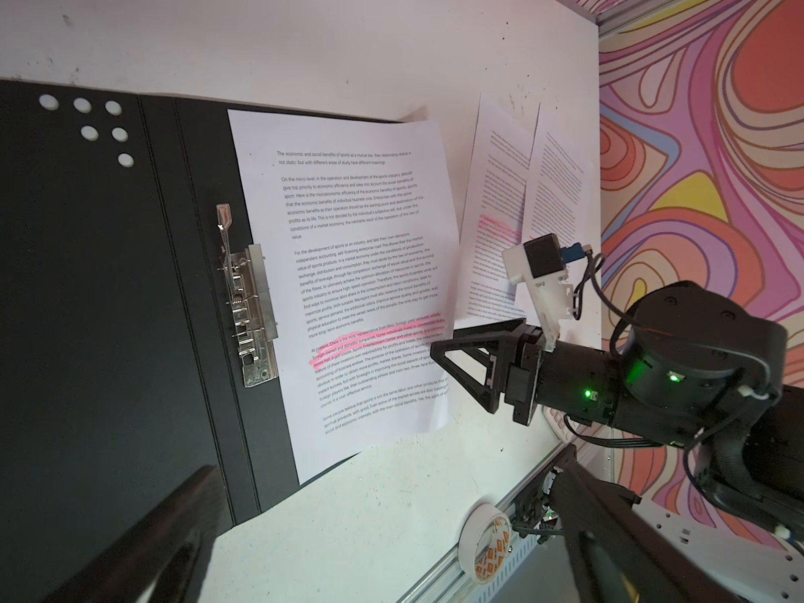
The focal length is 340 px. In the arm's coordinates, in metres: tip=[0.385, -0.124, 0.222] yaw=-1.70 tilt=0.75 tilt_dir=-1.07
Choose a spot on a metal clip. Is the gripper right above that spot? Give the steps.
Metal clip: at (249, 296)
Spot straight below the gripper: (215, 357)
Error right in the image ≈ 0.022 m
Error up in the image ≈ 0.044 m
Image right, in the arm's axes = (cos(yaw), sin(yaw)) = (cos(-1.70), sin(-1.70)) = (-0.129, -0.992)
Image up, in the arm's axes = (-sin(yaw), cos(yaw)) = (0.992, -0.129)
Move = error right × image right + error up × image up = 0.022 × (-0.129, -0.992) + 0.044 × (0.992, -0.129) = (0.041, -0.028) m
New position = tip + move = (0.385, -0.124) + (0.041, -0.028) = (0.426, -0.152) m
Distance to move = √(0.041² + (-0.028)²) = 0.050 m
Lined up (within 0.02 m)? 0.050 ≥ 0.02, so no
